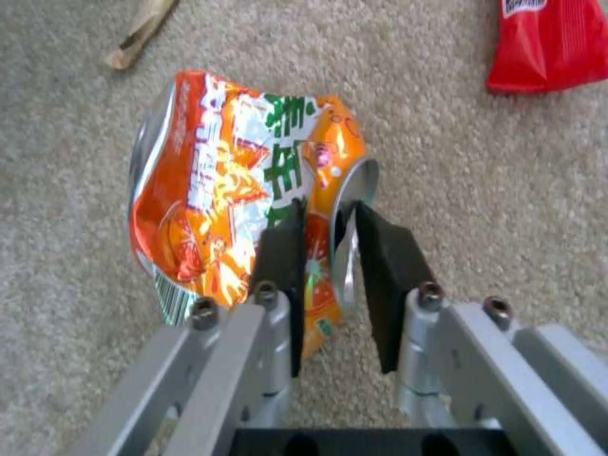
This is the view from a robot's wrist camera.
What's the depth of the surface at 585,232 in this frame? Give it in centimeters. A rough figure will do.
I'd estimate 14 cm.
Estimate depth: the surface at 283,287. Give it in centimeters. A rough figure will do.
9 cm or so.
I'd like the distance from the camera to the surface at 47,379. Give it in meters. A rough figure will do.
It's roughly 0.15 m from the lens.
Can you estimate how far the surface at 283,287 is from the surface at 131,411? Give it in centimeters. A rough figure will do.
Looks like 4 cm.
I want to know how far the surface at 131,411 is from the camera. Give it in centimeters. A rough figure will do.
Looks like 6 cm.
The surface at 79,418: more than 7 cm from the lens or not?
yep
